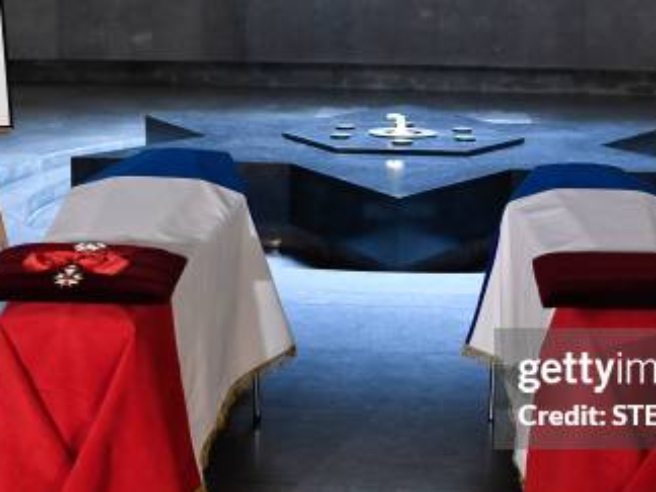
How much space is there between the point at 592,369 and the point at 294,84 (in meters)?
10.5

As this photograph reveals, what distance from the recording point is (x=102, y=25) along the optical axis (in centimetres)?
1282

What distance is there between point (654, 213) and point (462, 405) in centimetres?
105

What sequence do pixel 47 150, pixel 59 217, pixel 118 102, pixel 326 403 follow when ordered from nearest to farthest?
pixel 59 217 < pixel 326 403 < pixel 47 150 < pixel 118 102

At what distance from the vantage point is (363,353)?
4599 mm

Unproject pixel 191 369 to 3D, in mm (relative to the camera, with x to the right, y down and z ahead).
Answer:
(-346, 313, 3189)

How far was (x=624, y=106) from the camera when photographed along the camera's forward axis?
1183 centimetres

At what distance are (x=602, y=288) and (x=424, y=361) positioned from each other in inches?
70.7

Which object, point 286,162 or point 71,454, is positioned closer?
point 71,454

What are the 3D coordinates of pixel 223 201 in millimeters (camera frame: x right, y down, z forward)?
(-301, -129, 3634)

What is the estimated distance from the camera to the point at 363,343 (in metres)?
4.72

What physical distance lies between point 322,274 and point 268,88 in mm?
7367

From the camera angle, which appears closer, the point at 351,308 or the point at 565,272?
the point at 565,272

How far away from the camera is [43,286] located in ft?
9.31

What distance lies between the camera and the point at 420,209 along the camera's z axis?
614cm

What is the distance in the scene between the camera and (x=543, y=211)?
3419mm

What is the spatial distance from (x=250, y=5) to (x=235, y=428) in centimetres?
932

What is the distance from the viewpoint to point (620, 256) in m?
2.98

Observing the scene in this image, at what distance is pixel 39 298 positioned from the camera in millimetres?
2814

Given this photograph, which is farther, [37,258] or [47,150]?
[47,150]

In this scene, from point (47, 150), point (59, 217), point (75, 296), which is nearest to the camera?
point (75, 296)

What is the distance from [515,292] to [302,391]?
102 cm

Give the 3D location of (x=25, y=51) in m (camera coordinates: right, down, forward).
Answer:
(-3.08, -1.98, 12.91)
